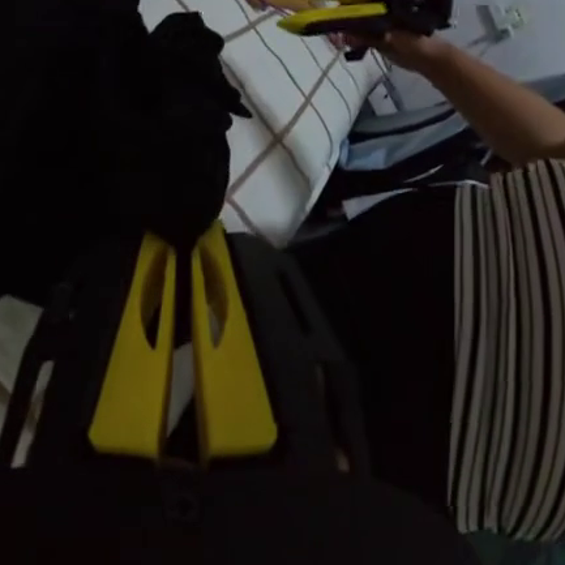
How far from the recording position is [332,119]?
2.592ft

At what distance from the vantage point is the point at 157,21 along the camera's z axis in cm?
41.7

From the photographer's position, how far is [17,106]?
22.8cm

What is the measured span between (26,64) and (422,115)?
44.68 inches

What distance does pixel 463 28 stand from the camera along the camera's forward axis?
4.051 ft

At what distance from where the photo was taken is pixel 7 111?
22.1cm

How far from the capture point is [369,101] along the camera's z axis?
128.0cm

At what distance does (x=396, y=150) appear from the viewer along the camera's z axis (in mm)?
855

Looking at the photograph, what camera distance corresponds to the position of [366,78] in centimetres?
106.8

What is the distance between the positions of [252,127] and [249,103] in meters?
0.046

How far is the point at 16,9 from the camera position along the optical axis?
21.6cm

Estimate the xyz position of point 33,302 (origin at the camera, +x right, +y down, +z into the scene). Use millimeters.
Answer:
(-201, 22, 254)

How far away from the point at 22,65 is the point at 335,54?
2.996 ft

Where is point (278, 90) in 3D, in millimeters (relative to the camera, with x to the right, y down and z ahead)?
(9, -355, 636)

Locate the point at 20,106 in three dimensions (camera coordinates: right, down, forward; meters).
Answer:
(-0.217, -0.149, 0.230)
